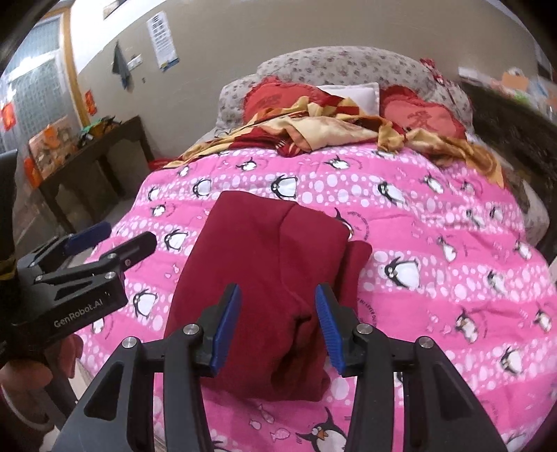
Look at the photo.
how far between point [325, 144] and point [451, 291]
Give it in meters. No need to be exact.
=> Approx. 0.37 meters.
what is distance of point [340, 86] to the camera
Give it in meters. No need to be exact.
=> Approx. 0.74 meters.
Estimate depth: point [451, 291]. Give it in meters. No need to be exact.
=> Approx. 0.22 meters.
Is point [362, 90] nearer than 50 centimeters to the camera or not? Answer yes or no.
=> No.
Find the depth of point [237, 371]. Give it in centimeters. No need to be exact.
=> Approx. 14 centimeters.
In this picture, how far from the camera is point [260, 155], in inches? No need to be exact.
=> Approx. 18 inches.
